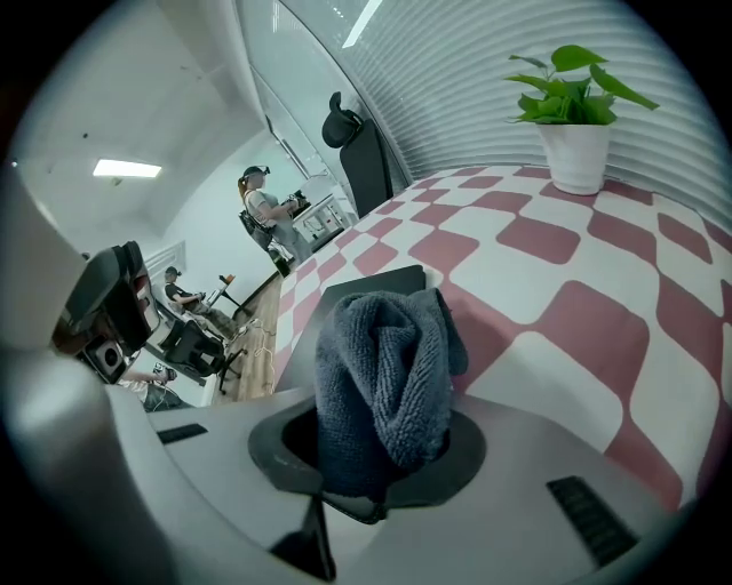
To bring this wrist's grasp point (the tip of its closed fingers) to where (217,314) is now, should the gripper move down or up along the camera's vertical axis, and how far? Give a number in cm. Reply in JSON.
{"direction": "down", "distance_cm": 31.8}

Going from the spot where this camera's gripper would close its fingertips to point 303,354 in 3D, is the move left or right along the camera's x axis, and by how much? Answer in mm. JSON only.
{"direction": "left", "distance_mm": 67}

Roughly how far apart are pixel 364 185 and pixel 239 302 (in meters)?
3.974

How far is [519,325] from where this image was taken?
10.0 centimetres

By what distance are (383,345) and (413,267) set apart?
13.2 centimetres

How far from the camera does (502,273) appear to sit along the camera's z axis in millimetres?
134

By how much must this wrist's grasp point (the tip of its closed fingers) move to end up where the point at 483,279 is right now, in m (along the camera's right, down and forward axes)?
(0.114, -0.065, 0.036)

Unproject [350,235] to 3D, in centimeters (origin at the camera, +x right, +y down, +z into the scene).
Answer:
(-4.5, -14.5, 42.4)

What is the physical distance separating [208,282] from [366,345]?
175.96 inches

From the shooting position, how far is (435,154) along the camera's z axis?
0.474m

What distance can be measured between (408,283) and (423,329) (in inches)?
3.89

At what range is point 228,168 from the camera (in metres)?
2.227

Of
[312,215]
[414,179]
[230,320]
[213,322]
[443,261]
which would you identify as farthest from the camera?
[230,320]

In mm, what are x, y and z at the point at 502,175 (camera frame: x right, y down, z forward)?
(272, -238, 256)

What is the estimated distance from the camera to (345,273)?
11.42 inches

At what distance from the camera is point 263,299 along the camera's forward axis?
3063 mm

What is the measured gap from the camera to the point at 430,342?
7.3 centimetres

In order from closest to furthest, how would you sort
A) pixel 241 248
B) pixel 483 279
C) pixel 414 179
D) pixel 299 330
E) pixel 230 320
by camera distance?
1. pixel 483 279
2. pixel 299 330
3. pixel 414 179
4. pixel 230 320
5. pixel 241 248

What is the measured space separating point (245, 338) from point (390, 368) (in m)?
3.103

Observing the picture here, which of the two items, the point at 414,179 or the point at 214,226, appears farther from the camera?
the point at 214,226

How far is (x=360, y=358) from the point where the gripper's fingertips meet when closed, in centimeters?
5.2

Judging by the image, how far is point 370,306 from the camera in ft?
0.242

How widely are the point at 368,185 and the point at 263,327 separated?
94.49 inches

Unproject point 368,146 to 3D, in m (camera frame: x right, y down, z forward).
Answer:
(0.002, -0.531, 0.515)

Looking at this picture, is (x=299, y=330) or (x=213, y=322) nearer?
(x=299, y=330)

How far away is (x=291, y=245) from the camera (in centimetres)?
163.0

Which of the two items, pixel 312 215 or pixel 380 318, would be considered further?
pixel 312 215
